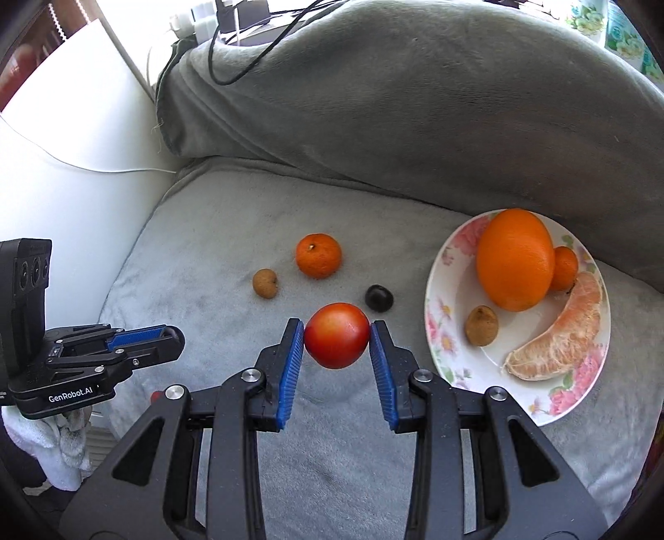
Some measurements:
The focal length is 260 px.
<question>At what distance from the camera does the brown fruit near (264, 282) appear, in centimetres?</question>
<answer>about 22.8 centimetres</answer>
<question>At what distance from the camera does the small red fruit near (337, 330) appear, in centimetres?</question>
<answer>about 11.2 centimetres</answer>
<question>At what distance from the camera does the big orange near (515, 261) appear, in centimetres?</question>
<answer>about 14.1 centimetres</answer>
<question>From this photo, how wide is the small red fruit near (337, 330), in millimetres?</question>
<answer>about 33 millimetres</answer>
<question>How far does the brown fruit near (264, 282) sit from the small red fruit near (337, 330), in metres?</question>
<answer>about 0.134 metres</answer>
